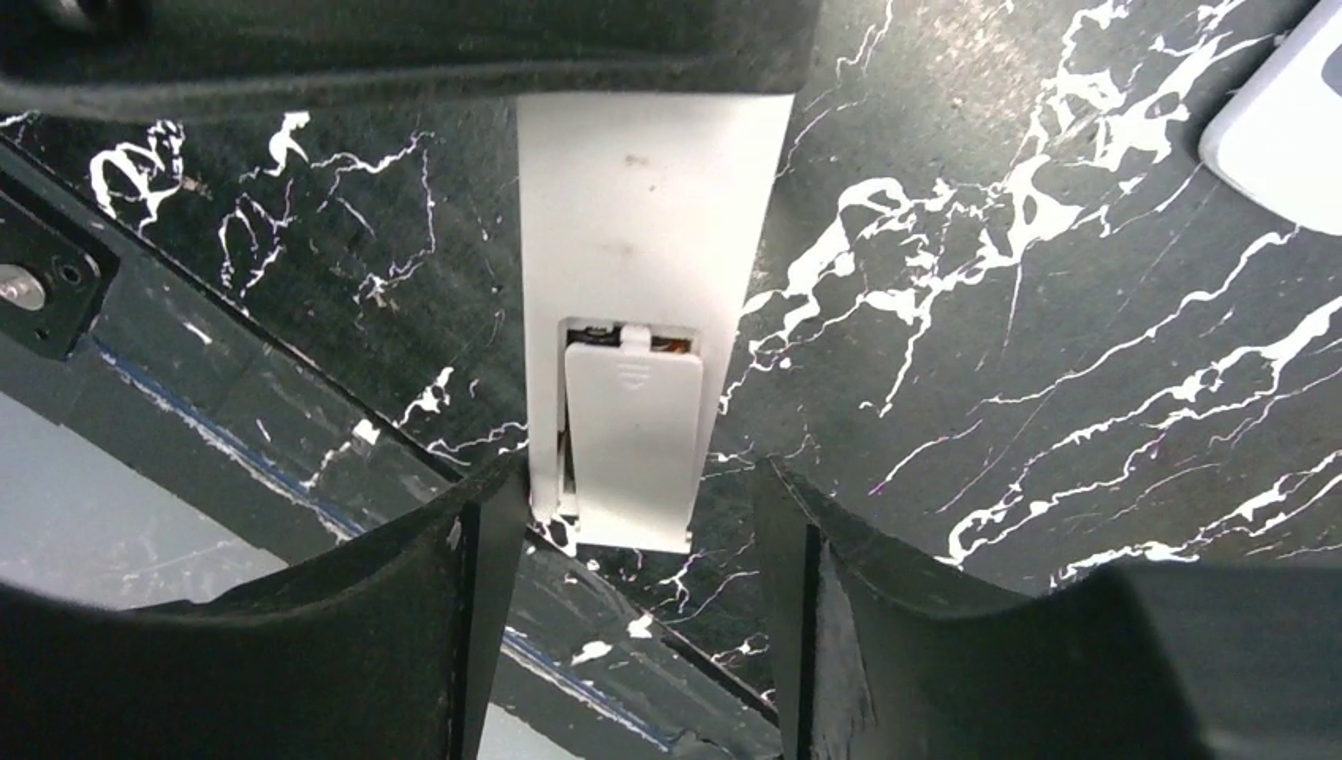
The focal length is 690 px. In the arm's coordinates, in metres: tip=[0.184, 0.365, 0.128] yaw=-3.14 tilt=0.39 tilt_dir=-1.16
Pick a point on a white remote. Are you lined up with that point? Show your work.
White remote: pixel (1274, 135)
Where the gripper would land: (636, 468)
Error right in the picture ~ 0.158 m
Error up in the picture ~ 0.059 m
Picture right, in the arm's axes = (cos(yaw), sin(yaw)) = (cos(-3.14), sin(-3.14)) = (-1.000, -0.002)
Picture up, in the arm's axes = (-sin(yaw), cos(yaw)) = (0.002, -1.000)
Move = error right * picture right + error up * picture up = 0.158 * (-1.000, -0.002) + 0.059 * (0.002, -1.000) = (-0.158, -0.059) m
Goal = tip + move = (0.184, 0.365) + (-0.158, -0.059) = (0.026, 0.306) m
Length of the move = sqrt((-0.158)**2 + (-0.059)**2) = 0.169 m
Lined up (within 0.02 m)? 0.169 >= 0.02, so no
